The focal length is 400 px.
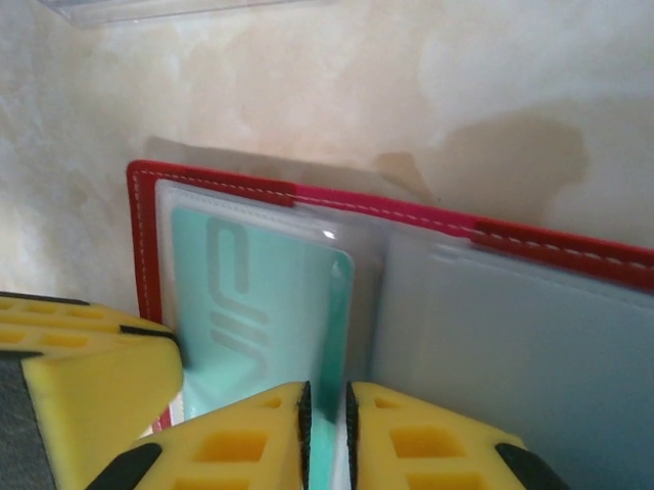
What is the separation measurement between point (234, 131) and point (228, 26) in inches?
1.02

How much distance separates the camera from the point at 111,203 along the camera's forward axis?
14.6 centimetres

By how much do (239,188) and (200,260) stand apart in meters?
0.02

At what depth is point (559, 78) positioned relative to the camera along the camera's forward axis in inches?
2.67

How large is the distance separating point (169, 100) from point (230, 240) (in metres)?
0.05

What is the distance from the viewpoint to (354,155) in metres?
0.09

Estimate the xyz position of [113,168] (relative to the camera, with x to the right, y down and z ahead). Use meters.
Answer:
(-0.075, -0.028, 0.141)

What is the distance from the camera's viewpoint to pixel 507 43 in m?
0.07

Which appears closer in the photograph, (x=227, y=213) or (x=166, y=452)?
(x=166, y=452)

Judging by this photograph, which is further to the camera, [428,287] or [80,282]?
[80,282]

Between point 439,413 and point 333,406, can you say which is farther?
point 333,406

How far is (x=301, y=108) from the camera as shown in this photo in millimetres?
96

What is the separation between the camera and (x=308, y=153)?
3.83 inches

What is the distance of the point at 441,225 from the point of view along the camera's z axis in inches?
3.20

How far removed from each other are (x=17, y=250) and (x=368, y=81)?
0.20m

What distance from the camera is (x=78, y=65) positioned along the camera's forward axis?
139mm

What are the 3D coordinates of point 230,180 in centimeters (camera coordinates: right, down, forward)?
(-2.6, -1.9, 10.8)
